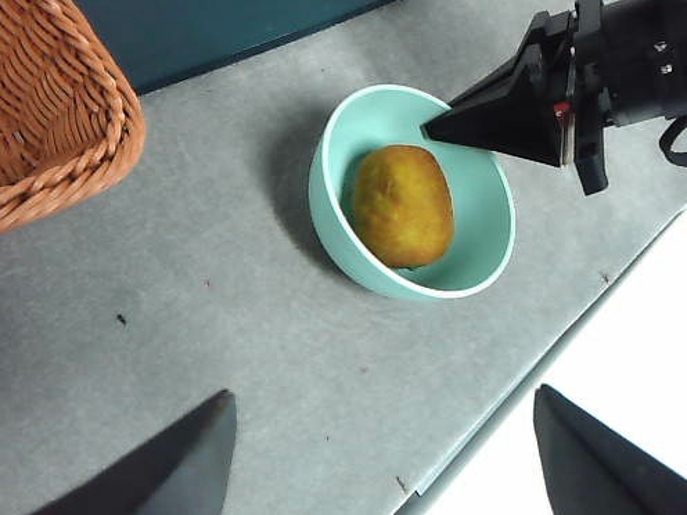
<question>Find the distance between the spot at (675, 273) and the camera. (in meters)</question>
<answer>Approximately 0.463m</answer>
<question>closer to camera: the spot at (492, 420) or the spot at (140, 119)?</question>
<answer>The spot at (140, 119)</answer>
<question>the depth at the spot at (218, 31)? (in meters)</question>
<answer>Approximately 0.368m</answer>
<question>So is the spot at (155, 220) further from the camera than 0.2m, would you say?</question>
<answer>Yep</answer>
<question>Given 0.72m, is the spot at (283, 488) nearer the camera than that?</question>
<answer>Yep</answer>
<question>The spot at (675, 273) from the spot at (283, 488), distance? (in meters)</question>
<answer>Approximately 0.339m</answer>
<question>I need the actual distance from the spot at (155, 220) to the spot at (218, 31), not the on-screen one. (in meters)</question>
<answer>Approximately 0.125m</answer>
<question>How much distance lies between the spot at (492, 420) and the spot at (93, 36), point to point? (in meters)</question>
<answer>Approximately 0.278m</answer>
